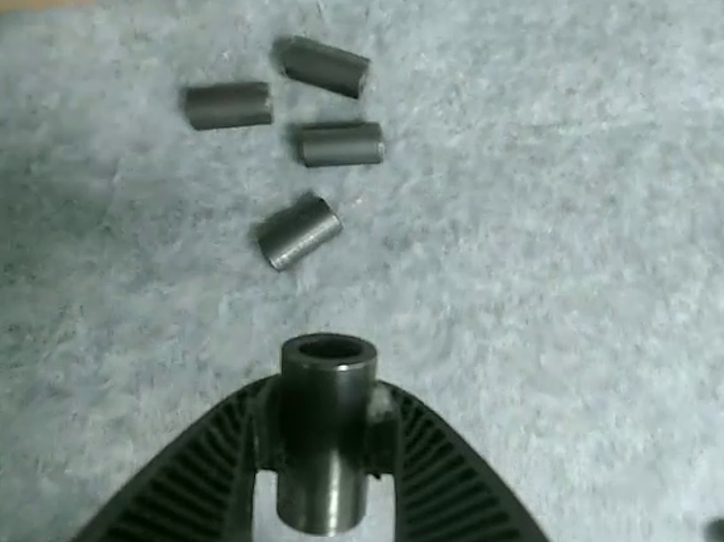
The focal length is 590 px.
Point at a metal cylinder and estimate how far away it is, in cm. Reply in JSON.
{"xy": [329, 370], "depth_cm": 10.9}
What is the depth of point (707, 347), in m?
0.266
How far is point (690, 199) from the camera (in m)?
0.266
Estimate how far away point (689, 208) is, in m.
0.266
